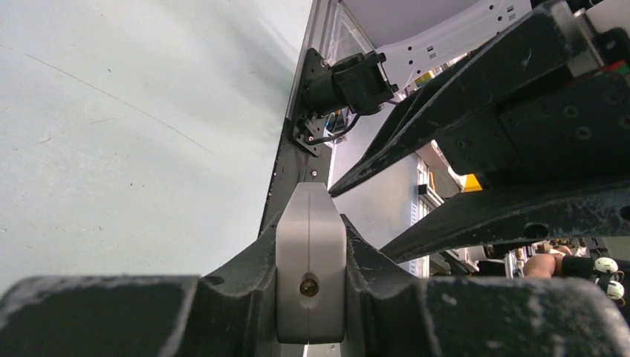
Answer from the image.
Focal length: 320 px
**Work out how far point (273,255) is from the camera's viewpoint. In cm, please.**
9.5 cm.

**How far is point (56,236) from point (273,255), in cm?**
26.4 cm.

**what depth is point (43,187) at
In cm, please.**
26.0 cm.

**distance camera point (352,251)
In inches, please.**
4.0 in.

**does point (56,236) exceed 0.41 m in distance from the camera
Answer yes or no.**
No.

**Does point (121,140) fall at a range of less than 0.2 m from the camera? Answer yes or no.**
No.

